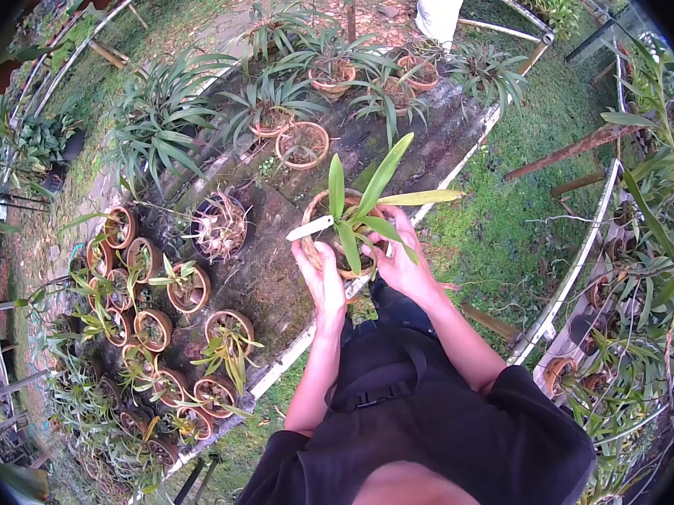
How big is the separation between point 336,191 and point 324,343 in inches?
8.90

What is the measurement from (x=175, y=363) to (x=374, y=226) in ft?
2.874

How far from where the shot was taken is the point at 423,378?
0.320 meters

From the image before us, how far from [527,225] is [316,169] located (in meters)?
1.436

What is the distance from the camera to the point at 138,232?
0.739 meters

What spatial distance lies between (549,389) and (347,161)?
1.168 meters

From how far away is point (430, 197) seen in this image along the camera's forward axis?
351 millimetres

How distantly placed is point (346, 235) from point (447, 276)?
126.0 centimetres

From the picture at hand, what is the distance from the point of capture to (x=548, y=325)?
0.741 metres

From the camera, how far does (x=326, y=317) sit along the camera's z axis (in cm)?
38.1

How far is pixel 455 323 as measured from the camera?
0.344 metres

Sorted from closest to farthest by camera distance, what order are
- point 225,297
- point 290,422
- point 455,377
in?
1. point 455,377
2. point 290,422
3. point 225,297

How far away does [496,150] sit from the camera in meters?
1.320

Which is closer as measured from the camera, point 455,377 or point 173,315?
point 455,377

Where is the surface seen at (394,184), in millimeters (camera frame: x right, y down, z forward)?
(173, -204, 747)

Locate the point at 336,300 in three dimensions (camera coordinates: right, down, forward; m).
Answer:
(-0.001, 0.070, 0.376)

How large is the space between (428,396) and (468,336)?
0.381ft

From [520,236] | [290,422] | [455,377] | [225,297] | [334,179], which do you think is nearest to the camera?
[334,179]

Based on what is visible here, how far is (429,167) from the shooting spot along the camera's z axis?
0.758 m

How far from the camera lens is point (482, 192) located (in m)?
1.339

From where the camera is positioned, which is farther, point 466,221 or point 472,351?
point 466,221

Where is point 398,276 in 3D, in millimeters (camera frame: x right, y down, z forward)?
(88, 34, 361)

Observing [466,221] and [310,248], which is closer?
[310,248]
